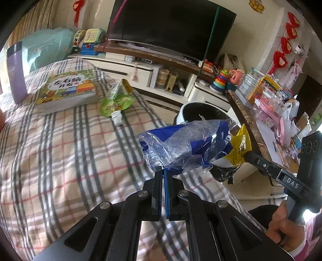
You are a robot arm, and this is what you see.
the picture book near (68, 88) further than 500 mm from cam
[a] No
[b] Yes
a
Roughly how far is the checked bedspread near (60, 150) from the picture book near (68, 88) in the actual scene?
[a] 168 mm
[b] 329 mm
a
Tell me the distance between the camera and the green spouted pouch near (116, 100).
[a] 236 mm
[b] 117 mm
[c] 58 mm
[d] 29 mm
a
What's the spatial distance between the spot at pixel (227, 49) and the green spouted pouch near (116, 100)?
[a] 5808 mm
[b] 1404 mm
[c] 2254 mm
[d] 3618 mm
b
